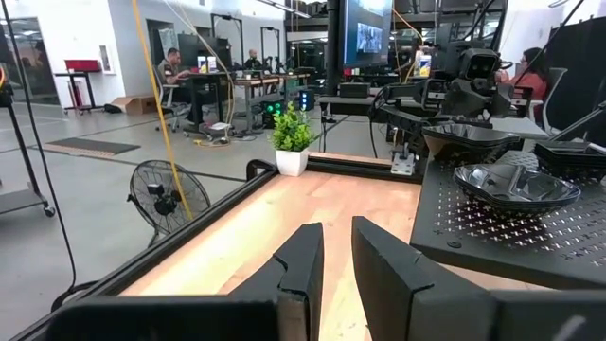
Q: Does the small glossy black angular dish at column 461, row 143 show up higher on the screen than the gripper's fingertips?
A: Yes
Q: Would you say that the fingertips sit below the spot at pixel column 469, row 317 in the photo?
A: No
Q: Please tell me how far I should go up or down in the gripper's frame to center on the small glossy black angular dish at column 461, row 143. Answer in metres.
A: Down by 0.038 metres
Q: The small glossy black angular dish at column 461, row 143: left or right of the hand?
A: Right
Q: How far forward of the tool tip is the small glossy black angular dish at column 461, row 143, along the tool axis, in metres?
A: 0.269 metres
